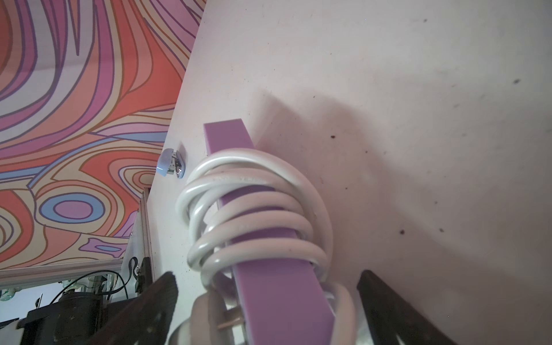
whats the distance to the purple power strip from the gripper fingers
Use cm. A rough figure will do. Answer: Around 3 cm
